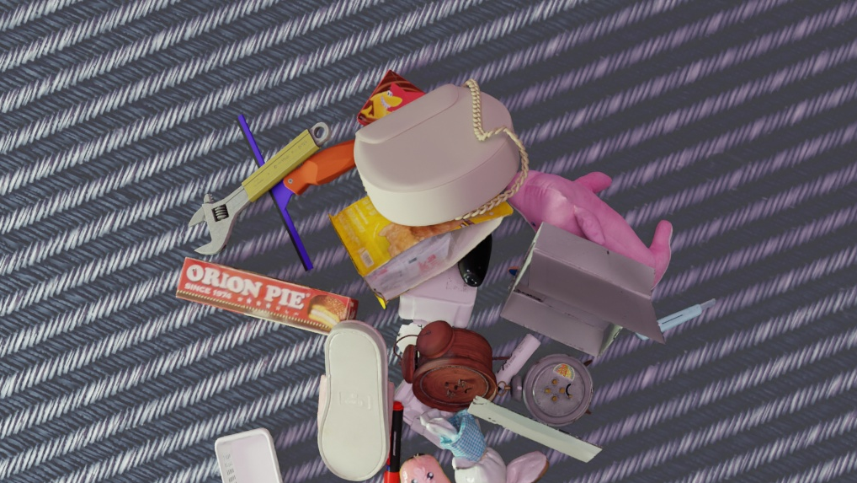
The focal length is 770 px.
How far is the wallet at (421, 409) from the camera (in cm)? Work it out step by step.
Endpoints: (395, 390), (455, 430)
Actual size: about 10.7 cm
Size in the image = sqrt((455 - 395)^2 + (430 - 390)^2) = 72 px
Depth = focal length * actual size / size in the image = 770 * 10.7 / 72 = 114.4 cm
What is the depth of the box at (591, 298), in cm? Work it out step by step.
Endpoints: (515, 277), (664, 340)
Actual size: about 20.2 cm
Size in the image = sqrt((664 - 515)^2 + (340 - 277)^2) = 162 px
Depth = focal length * actual size / size in the image = 770 * 20.2 / 162 = 96.0 cm
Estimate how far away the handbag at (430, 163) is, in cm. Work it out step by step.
Endpoints: (366, 192), (512, 120)
Actual size: about 21.7 cm
Size in the image = sqrt((512 - 366)^2 + (192 - 120)^2) = 163 px
Depth = focal length * actual size / size in the image = 770 * 21.7 / 163 = 102.5 cm
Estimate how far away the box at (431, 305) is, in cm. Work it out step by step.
Endpoints: (398, 330), (477, 291)
Actual size: about 12.8 cm
Size in the image = sqrt((477 - 398)^2 + (330 - 291)^2) = 88 px
Depth = focal length * actual size / size in the image = 770 * 12.8 / 88 = 112.0 cm
